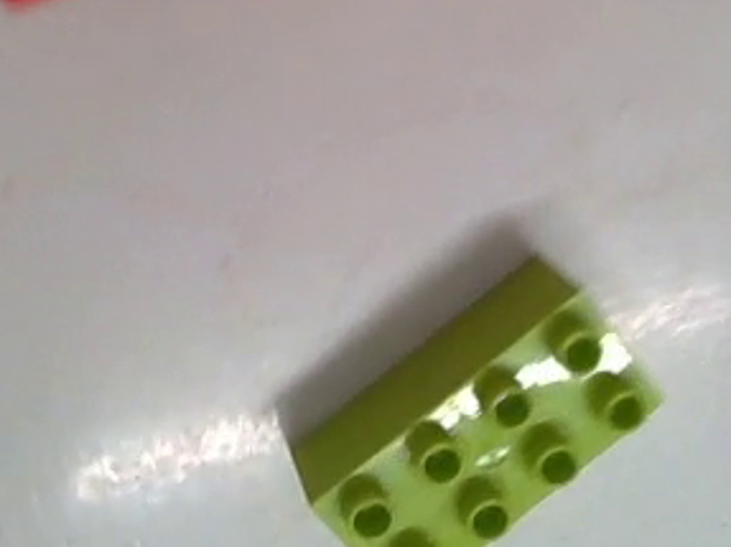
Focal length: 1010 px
(1) If the left and right halves of the photo were swapped, would the lime green studded plastic brick at (523, 385) end up in the right half?
Solution: no
(2) Suppose a robot must pull the lime green studded plastic brick at (523, 385), not push it, so it ends up further off-centre in the image. Which side of the lime green studded plastic brick at (523, 385) should the gripper hold, left or right?
Solution: right
